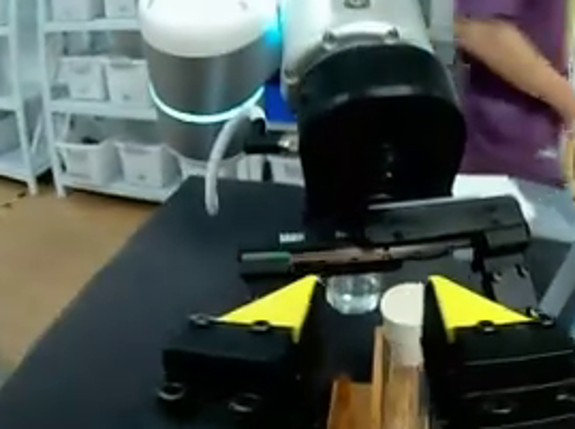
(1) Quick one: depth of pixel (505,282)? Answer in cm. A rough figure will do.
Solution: ~18 centimeters
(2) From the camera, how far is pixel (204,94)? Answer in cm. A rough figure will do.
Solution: ~32 centimeters
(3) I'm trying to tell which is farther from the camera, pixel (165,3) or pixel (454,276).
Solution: Pixel (454,276)
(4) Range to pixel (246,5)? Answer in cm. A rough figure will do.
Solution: ~28 centimeters
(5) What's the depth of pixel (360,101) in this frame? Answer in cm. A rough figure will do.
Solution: ~15 centimeters
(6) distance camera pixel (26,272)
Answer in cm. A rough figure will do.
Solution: ~177 centimeters
